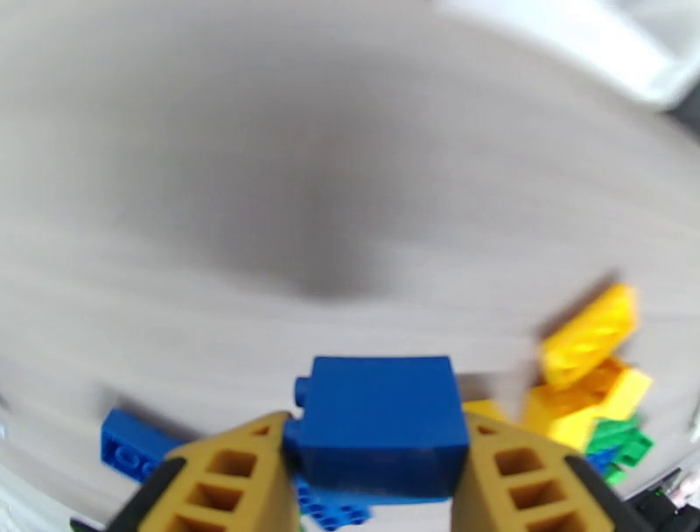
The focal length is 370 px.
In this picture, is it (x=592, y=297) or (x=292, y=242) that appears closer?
(x=292, y=242)

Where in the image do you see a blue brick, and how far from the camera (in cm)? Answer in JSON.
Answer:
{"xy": [376, 398], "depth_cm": 8.0}

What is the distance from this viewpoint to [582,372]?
16.4 cm

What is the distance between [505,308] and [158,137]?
0.166 meters

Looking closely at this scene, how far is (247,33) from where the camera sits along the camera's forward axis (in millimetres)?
115

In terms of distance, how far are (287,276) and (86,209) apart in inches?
3.76

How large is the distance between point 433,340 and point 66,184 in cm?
18.0

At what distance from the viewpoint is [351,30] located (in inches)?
4.75

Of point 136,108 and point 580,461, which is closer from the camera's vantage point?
point 580,461

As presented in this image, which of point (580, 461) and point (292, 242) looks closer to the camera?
point (580, 461)

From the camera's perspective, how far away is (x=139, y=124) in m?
0.116

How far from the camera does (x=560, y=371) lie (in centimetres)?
16.4

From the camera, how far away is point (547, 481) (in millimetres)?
54

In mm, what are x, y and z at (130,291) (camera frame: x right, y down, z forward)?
(-100, 16, 131)

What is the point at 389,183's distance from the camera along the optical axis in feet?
0.453

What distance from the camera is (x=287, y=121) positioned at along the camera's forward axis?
0.126 meters

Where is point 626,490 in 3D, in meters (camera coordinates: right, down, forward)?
(0.308, 0.279, 0.266)

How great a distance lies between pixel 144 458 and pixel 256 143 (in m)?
0.157
